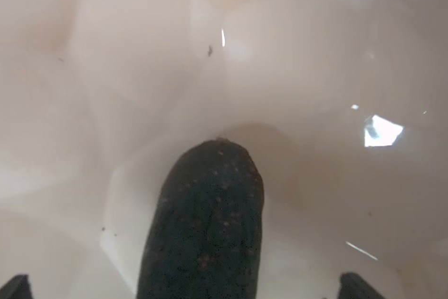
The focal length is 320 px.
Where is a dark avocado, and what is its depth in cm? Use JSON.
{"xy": [200, 260], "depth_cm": 10.9}
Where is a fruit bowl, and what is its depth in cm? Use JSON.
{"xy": [13, 24], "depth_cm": 11.4}
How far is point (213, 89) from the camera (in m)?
0.15
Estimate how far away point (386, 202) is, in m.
0.14
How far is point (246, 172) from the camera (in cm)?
11.9
